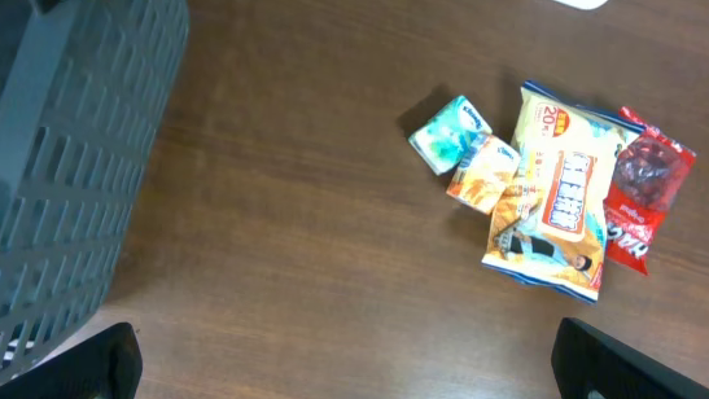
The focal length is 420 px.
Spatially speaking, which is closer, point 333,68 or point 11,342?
point 11,342

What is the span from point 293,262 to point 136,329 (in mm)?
170

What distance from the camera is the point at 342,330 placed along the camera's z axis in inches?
17.71

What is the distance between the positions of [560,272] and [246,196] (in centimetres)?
33.2

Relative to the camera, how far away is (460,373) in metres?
0.47

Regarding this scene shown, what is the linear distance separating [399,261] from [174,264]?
237 millimetres

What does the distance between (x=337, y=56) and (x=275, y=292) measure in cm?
26.6

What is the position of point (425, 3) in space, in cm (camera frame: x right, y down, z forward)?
(8.3, -22.8, 48.6)

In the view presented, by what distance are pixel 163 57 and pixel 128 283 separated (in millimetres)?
226

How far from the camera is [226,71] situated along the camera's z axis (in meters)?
0.45

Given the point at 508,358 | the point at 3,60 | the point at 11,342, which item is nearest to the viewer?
the point at 11,342

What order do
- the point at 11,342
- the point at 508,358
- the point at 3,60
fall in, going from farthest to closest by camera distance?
1. the point at 508,358
2. the point at 3,60
3. the point at 11,342

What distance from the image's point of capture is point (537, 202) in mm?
452

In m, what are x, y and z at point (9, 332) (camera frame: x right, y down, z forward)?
(-0.188, 0.072, 0.225)

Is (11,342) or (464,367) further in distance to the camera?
(464,367)

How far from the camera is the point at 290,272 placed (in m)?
0.45

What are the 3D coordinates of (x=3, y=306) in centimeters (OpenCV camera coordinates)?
(-17.8, 5.4, 21.0)

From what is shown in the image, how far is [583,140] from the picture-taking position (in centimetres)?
43.3

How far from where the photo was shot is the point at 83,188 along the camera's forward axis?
268 mm

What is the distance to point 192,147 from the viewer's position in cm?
43.8

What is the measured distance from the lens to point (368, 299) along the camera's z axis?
456 millimetres

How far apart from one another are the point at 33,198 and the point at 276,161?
0.850 ft

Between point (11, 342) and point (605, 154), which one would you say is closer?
point (11, 342)
